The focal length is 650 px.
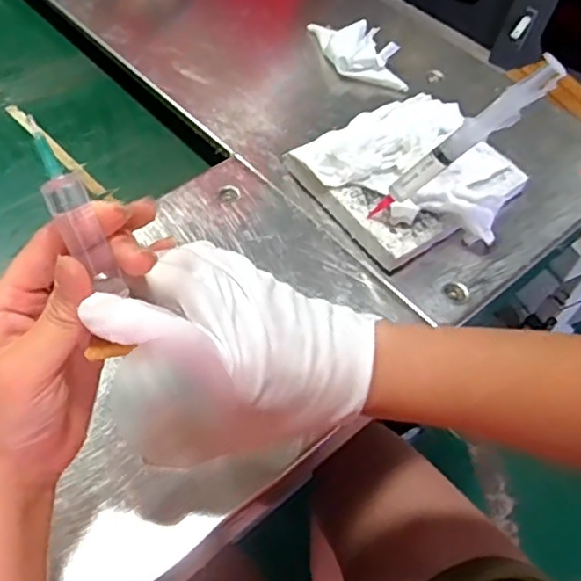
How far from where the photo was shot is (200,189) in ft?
1.75

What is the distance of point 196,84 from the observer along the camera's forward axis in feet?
2.03

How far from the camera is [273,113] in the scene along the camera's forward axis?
1.974 feet

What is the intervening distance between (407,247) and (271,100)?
8.38 inches

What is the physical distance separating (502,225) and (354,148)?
0.444ft

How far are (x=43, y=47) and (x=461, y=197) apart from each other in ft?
1.55

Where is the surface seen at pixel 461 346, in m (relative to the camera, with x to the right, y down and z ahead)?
(0.094, 0.031, 0.381)

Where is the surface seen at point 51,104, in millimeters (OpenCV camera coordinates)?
(-243, -190, 623)

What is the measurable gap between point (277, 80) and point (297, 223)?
0.18 meters

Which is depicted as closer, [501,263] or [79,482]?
[79,482]

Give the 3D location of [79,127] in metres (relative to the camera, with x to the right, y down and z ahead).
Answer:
(-0.208, -0.161, 0.608)

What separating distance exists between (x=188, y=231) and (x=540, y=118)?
38.0cm

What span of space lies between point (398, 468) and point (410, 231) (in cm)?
26.8

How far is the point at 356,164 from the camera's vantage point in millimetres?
534

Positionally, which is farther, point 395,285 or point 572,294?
point 572,294

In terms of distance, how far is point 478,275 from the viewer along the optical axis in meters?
0.52

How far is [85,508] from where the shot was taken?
369 mm

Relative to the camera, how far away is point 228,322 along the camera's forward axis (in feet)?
0.98

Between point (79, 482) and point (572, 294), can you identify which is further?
point (572, 294)

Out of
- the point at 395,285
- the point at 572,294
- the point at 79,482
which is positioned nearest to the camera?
the point at 79,482

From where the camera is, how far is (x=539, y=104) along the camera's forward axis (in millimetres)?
675

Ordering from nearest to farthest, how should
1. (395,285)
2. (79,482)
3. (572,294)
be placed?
(79,482)
(395,285)
(572,294)

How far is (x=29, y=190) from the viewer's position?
545 millimetres
